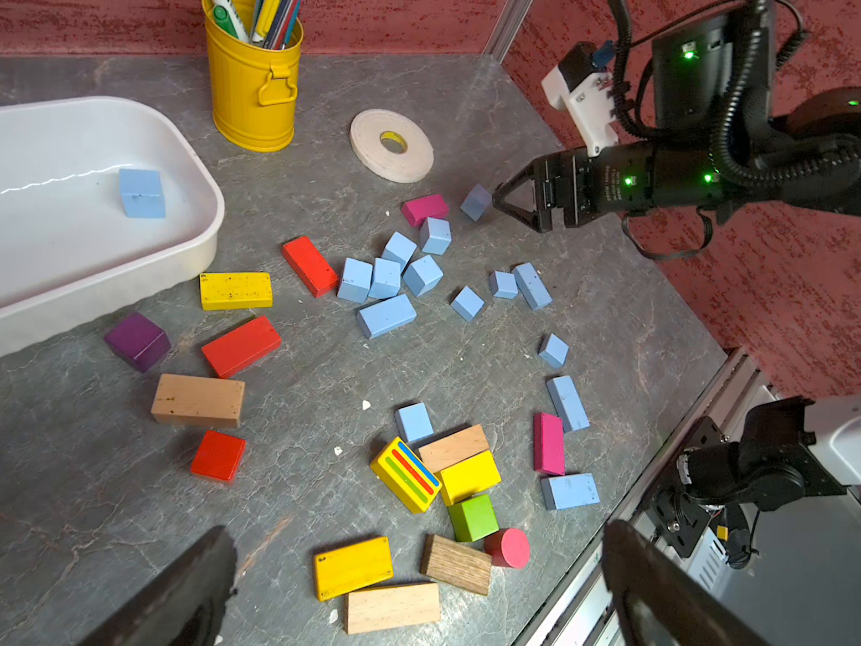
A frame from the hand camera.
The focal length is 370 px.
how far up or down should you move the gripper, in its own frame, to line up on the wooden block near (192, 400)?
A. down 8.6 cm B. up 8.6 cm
A
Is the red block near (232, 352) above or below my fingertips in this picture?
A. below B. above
B
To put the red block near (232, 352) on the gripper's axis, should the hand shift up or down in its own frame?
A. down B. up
A
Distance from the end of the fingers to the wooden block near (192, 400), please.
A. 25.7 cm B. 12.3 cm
A
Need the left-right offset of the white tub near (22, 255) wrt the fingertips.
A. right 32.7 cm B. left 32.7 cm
B
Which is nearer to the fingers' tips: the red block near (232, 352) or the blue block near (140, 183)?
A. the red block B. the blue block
A
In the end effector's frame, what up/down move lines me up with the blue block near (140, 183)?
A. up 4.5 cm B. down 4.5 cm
A
